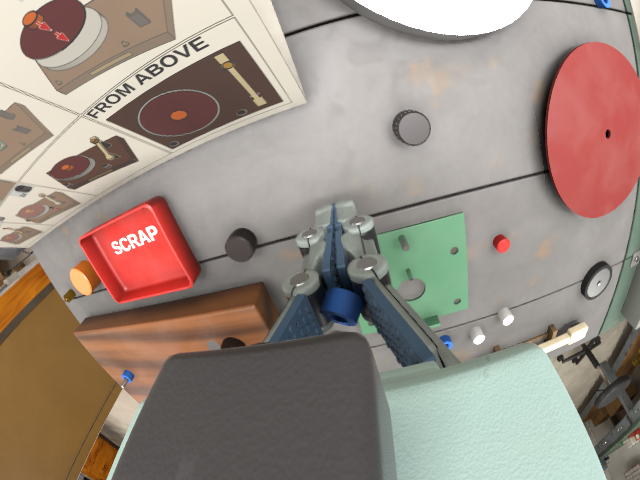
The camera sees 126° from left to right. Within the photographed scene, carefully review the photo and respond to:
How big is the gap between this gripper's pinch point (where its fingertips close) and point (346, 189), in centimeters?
5.6

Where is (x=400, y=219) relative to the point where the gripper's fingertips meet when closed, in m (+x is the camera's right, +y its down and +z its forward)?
(0.053, -0.012, 0.054)

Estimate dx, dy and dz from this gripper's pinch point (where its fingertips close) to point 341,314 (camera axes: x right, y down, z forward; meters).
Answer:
(-0.003, 0.033, -0.065)

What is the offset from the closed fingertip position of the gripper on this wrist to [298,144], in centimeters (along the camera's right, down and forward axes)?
(-2.7, -6.4, 3.0)

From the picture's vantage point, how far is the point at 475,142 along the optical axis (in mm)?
192

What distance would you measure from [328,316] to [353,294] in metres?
0.015

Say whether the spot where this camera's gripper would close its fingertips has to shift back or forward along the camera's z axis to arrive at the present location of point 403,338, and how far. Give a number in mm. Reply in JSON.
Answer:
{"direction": "back", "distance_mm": 95}

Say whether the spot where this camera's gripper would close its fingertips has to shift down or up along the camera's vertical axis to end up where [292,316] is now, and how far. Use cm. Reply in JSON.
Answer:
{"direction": "down", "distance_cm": 3.2}

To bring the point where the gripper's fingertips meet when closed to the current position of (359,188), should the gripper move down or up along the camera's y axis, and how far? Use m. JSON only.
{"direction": "up", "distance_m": 0.034}

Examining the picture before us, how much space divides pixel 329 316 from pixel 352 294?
0.015 meters

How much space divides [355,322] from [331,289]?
0.016 metres

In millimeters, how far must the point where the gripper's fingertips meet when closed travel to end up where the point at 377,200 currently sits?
63

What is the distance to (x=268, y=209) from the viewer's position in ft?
0.746

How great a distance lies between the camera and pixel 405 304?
0.096 meters

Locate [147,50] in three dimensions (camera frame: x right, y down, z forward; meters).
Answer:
(-0.076, -0.083, 0.093)

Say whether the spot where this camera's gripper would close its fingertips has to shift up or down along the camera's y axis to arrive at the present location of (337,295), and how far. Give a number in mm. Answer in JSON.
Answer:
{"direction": "down", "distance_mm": 26}

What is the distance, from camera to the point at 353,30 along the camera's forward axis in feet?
0.529

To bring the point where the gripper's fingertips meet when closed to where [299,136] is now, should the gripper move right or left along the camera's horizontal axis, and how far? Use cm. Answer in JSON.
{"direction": "left", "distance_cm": 2.6}

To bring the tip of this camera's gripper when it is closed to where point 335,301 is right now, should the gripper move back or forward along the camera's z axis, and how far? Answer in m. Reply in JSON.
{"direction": "back", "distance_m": 0.062}

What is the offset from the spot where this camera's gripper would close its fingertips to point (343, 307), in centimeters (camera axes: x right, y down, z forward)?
(-0.3, 3.1, -6.3)
